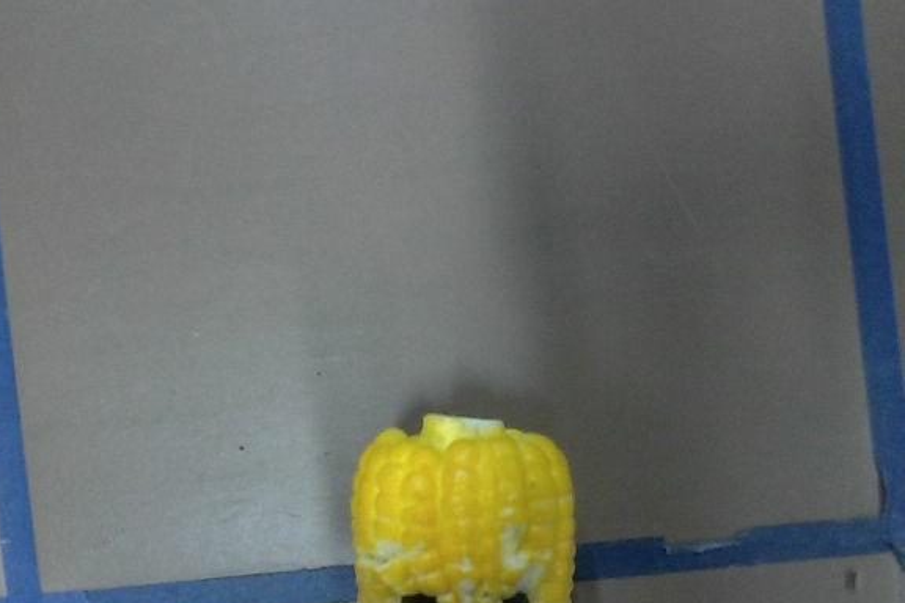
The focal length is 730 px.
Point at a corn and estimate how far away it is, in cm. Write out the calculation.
Location: (462, 503)
Edge pixels: (359, 584), (571, 584)
Size in the image = 571 − 359 = 212 px
Real size ≈ 4.8 cm
Depth = focal length × real size ÷ size in the image = 730 × 4.8 ÷ 212 = 16.5 cm
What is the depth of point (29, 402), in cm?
20.1
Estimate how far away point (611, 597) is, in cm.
19.4
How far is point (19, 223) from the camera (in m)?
0.202
